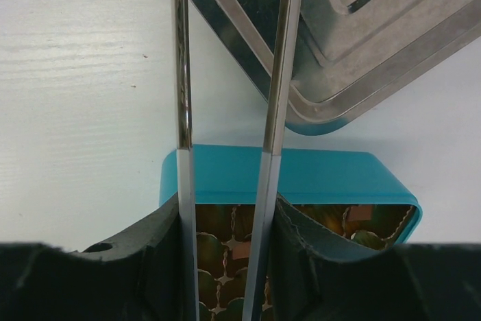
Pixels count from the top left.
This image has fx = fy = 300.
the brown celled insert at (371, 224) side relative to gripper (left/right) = right
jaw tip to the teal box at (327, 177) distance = 8.9 cm
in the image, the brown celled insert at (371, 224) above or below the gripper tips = below
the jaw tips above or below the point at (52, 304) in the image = above
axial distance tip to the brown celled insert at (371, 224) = 2.4 cm
